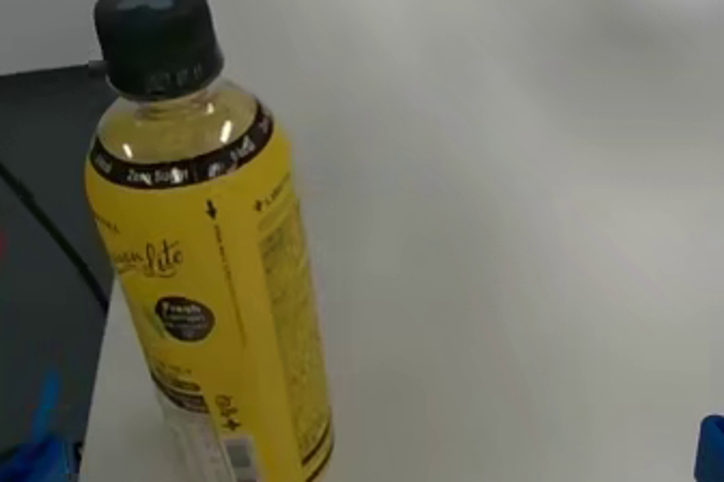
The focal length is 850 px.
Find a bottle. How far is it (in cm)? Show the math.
Location: (207, 252)
Edges: (110, 264), (303, 229)
Size in the image = sqrt((303 - 110)^2 + (264 - 229)^2) = 196 px
Physical size: about 5.9 cm
Depth = focal length * physical size / size in the image = 850 * 5.9 / 196 = 25.6 cm
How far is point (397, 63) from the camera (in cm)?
60.1
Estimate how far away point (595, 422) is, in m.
0.36
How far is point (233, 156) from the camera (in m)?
0.24
